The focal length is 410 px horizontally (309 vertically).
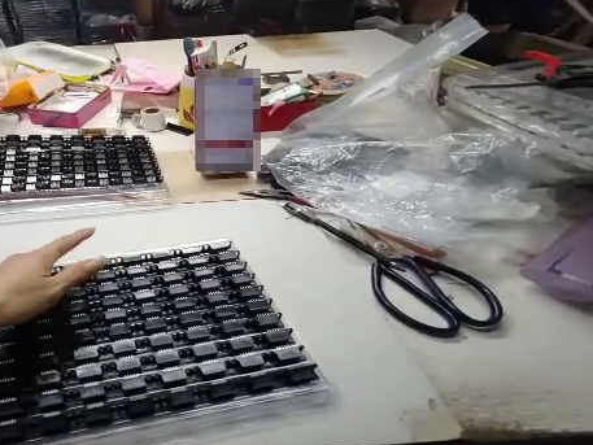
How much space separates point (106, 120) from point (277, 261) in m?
0.460

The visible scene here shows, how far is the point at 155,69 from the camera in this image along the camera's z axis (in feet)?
2.419

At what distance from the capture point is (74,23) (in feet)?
6.759

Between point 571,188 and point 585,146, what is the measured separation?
0.072 metres

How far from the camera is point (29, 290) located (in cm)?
24.2

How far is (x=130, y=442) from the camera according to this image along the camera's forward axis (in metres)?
0.275

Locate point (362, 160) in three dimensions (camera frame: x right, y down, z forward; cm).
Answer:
(7.3, -10.7, 58.3)

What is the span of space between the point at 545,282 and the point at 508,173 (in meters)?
0.179

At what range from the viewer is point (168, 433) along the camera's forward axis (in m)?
0.288

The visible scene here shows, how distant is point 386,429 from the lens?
0.349 metres

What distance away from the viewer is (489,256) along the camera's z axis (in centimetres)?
55.1

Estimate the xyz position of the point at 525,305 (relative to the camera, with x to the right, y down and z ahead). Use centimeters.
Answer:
(19.7, 10.3, 50.5)

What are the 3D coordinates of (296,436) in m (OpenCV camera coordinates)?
(-0.005, 0.203, 0.321)

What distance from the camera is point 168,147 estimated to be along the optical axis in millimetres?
628

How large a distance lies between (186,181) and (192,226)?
106mm

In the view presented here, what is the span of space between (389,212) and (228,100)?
0.255 m

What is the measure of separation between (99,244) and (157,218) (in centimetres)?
8.7

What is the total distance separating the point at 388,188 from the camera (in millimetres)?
550
